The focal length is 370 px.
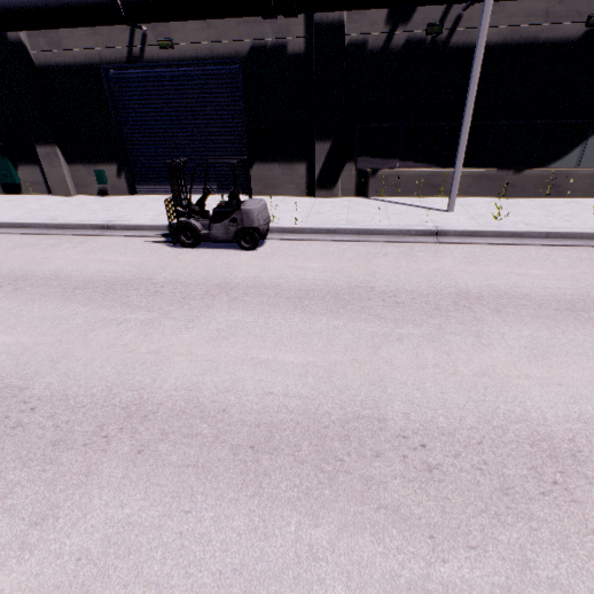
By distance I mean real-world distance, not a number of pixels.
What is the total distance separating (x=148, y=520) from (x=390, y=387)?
327 cm

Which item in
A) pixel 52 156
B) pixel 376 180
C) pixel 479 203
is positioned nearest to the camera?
pixel 479 203

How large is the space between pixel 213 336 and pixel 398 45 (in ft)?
36.5

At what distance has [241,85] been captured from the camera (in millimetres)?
12893

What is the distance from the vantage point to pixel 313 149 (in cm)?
1336

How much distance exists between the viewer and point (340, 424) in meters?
4.43

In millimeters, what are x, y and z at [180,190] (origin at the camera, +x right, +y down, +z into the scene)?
(-3101, -2806, 9949)

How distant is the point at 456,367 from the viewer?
535cm

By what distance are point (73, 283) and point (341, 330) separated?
623cm

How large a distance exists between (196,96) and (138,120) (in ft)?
8.36

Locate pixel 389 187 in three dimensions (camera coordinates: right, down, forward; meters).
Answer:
(3.42, -4.00, 13.75)

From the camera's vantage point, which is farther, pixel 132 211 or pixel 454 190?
pixel 132 211

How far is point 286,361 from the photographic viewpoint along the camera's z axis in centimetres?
558

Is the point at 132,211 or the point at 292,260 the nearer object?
the point at 292,260

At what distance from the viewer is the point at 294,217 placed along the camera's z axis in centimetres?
1180

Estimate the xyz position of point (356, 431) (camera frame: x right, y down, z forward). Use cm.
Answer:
(71, 162, 432)

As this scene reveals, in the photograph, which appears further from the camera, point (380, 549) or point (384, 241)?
point (384, 241)

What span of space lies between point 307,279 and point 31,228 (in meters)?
9.91

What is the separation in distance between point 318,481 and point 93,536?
2179 millimetres

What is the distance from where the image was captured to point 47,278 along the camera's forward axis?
8676 millimetres

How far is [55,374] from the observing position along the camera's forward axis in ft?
17.9

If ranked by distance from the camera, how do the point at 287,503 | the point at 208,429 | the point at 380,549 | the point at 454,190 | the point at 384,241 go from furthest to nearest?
1. the point at 454,190
2. the point at 384,241
3. the point at 208,429
4. the point at 287,503
5. the point at 380,549

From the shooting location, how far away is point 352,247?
10.00 meters
